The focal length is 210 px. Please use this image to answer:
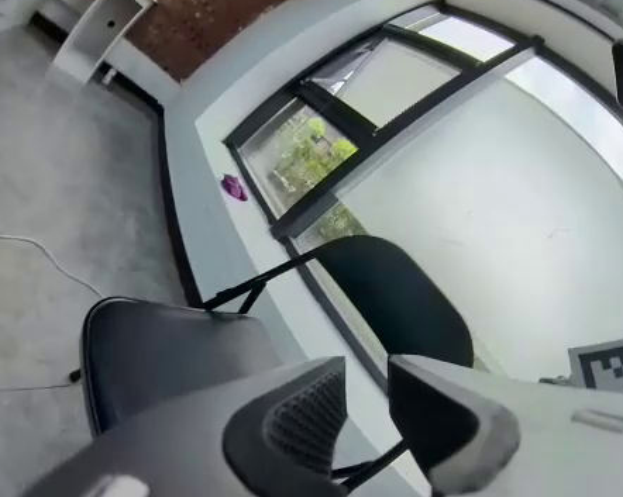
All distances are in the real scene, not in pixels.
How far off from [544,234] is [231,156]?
5.793 ft

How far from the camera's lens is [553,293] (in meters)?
0.490

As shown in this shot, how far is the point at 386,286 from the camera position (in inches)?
16.74

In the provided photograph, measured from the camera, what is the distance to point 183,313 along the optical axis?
0.357 metres

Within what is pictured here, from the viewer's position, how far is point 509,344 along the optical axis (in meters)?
0.550

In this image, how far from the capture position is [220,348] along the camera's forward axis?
0.360 metres

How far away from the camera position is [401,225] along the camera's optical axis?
85.5cm

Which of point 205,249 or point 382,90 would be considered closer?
point 205,249

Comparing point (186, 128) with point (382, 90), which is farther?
point (186, 128)

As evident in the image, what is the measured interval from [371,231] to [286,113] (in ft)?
3.656

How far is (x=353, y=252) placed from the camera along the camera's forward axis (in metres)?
0.473

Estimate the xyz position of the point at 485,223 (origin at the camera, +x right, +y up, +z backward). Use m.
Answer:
(0.697, 0.109, -0.680)

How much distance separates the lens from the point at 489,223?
0.671 meters

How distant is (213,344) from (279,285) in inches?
15.85

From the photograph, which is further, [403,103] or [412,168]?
[403,103]

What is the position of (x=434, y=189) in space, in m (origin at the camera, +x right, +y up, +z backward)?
(0.529, 0.267, -0.811)

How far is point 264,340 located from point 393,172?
87.6cm

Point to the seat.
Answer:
(158,348)
